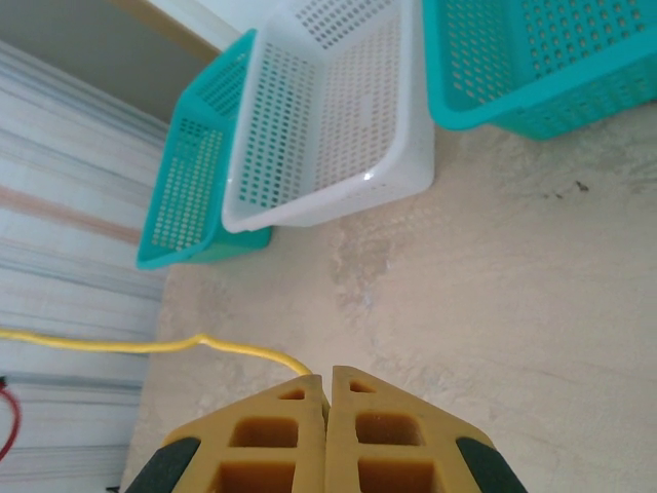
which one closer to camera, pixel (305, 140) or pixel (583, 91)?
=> pixel (583, 91)
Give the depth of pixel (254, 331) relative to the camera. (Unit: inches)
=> 21.7 inches
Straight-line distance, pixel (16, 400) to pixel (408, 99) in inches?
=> 30.9 inches
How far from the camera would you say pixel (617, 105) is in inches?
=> 11.1 inches
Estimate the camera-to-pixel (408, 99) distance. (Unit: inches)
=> 12.3 inches
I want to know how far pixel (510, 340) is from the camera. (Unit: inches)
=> 12.1 inches
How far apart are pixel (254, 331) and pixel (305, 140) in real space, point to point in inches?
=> 10.7 inches
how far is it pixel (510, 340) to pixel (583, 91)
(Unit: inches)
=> 7.1 inches
